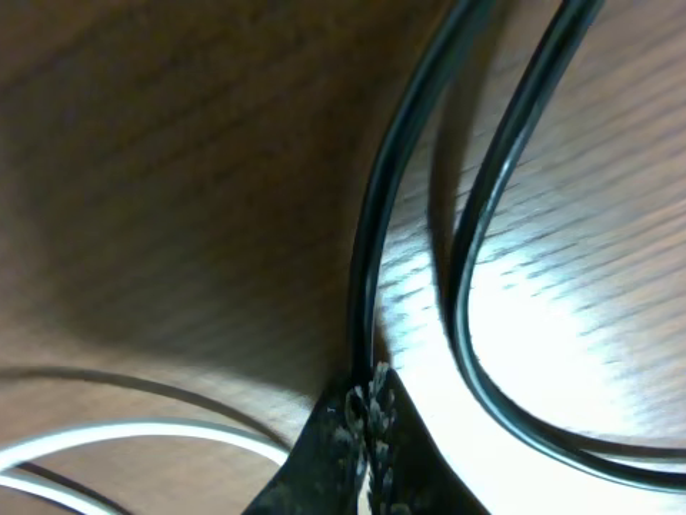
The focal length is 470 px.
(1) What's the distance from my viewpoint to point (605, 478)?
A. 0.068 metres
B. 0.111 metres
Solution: B. 0.111 metres
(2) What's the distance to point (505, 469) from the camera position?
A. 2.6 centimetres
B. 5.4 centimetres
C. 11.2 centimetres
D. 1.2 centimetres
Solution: C. 11.2 centimetres
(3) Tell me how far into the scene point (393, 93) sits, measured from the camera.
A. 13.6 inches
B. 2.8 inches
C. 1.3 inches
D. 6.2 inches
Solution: B. 2.8 inches
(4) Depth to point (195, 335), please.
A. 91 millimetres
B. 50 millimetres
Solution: A. 91 millimetres
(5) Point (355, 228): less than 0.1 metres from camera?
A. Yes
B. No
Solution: A. Yes
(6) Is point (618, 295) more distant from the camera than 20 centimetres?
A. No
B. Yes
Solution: A. No
